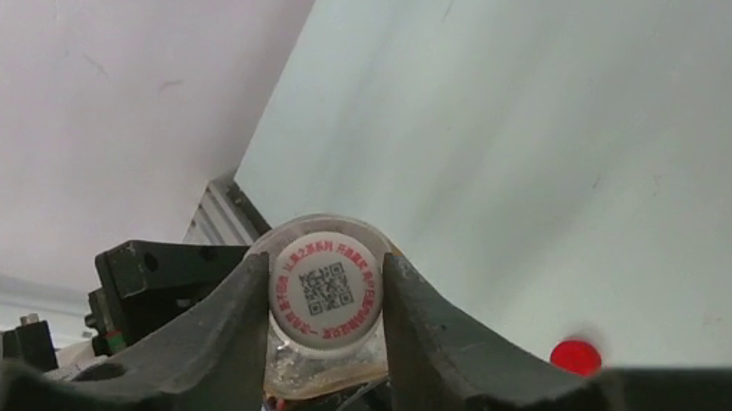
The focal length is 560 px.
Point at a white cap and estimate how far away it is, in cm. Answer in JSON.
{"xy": [327, 276], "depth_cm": 13.5}
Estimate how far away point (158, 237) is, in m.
0.868
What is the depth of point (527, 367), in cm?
7.6
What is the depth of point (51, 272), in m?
0.811
